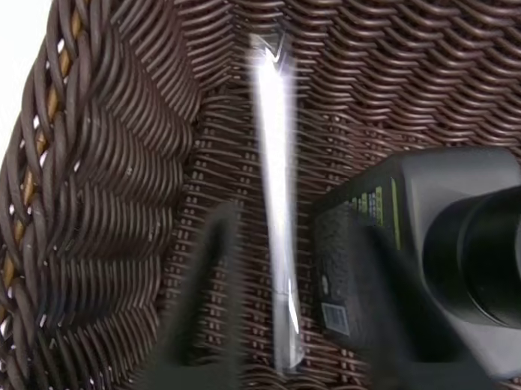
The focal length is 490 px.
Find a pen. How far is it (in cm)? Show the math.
Position in the image: (276, 149)
Edges: (268, 34), (298, 365)
Size in the image = sqrt((298 - 268)^2 + (365 - 34)^2) = 332 px
True size: about 14.7 cm
Depth = focal length * true size / size in the image = 490 * 14.7 / 332 = 21.7 cm
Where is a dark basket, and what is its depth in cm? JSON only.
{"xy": [20, 209], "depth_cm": 12.8}
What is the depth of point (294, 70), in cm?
21.9
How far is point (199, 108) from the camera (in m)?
0.226
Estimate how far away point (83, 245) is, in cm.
15.5
